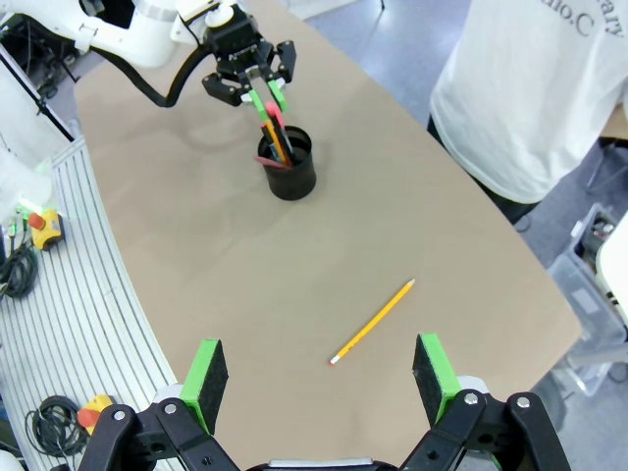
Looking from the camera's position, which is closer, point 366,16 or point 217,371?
point 217,371

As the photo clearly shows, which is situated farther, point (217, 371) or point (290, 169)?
point (290, 169)

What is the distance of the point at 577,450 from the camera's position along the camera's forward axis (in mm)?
1122

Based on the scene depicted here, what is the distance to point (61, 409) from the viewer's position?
1.968 ft

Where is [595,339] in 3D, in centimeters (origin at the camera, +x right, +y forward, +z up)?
(135.0, 128.6, -45.3)

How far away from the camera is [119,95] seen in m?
0.733

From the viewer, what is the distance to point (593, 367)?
3.818 feet

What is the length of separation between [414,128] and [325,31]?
6.196 ft

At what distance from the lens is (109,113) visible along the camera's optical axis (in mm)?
716

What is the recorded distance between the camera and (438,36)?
79.58 inches

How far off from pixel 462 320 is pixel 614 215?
1.779 metres

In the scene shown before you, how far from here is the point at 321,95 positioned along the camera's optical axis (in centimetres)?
67.3

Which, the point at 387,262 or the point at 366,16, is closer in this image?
the point at 387,262

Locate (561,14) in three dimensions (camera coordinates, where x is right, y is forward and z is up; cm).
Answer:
(35.9, 34.3, 33.4)

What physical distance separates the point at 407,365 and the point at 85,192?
86.7cm

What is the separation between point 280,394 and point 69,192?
792mm

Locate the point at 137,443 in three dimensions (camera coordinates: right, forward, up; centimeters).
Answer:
(-5.3, 8.7, -6.0)

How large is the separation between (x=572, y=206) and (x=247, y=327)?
1.795m

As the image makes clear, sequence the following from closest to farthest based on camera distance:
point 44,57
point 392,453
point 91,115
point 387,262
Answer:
point 392,453 < point 387,262 < point 91,115 < point 44,57

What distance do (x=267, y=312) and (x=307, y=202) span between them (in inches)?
7.60

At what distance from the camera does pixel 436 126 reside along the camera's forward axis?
0.761 metres

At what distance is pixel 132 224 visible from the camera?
60.7 centimetres

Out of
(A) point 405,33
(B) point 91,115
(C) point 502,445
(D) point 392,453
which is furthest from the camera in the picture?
(A) point 405,33
